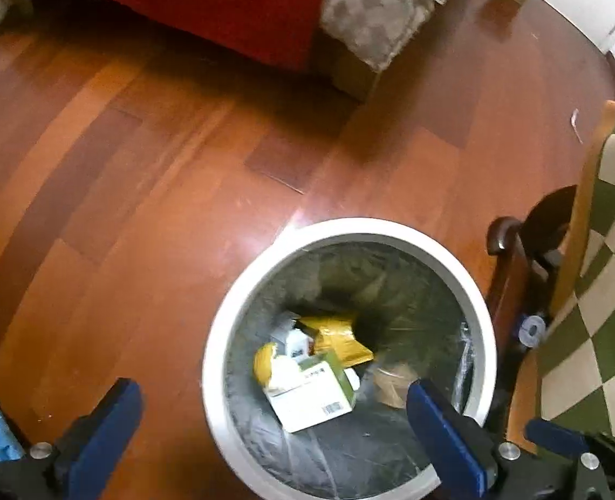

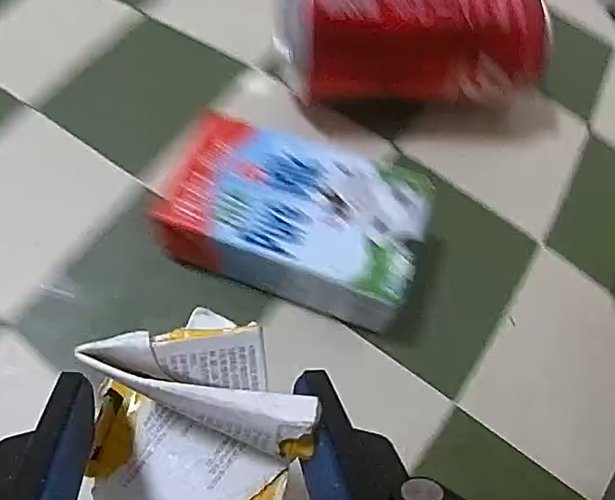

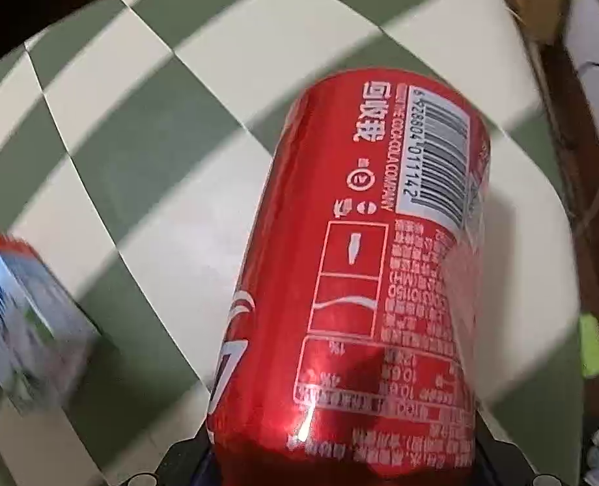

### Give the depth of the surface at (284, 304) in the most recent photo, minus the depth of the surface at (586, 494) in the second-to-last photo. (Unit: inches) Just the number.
-4.0

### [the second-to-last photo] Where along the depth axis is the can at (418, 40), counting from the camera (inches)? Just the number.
8.4

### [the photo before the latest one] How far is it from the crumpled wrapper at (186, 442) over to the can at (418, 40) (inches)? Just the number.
6.8

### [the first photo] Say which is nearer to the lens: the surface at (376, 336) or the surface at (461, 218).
surface at (376, 336)

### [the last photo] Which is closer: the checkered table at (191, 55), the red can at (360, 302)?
red can

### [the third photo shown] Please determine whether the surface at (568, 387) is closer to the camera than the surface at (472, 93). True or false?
True

